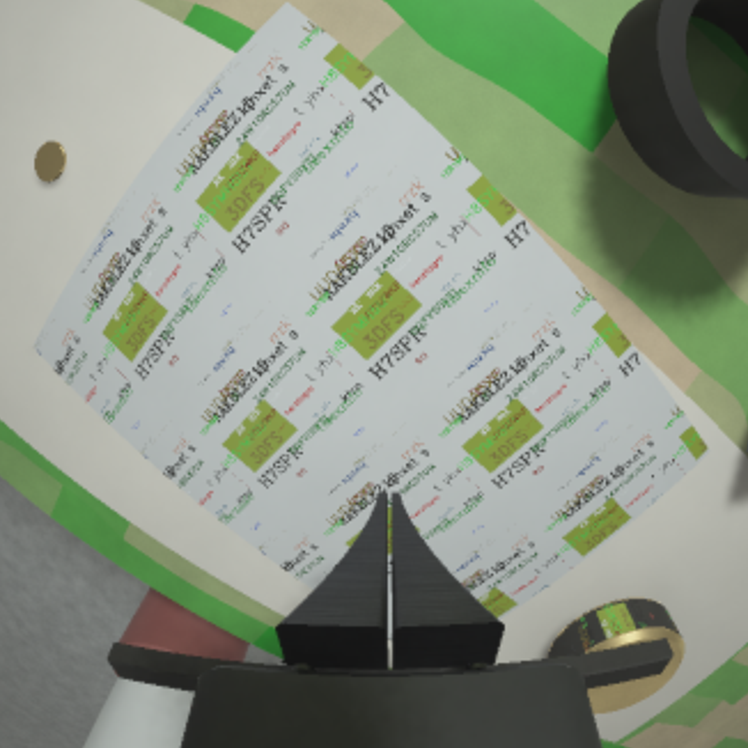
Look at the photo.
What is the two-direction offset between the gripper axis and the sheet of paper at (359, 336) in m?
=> Left: 0.012m / up: 0.019m.
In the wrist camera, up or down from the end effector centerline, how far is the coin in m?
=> Up: 0.106m.
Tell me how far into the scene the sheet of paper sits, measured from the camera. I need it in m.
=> About 0.216m.
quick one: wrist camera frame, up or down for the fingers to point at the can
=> Down.
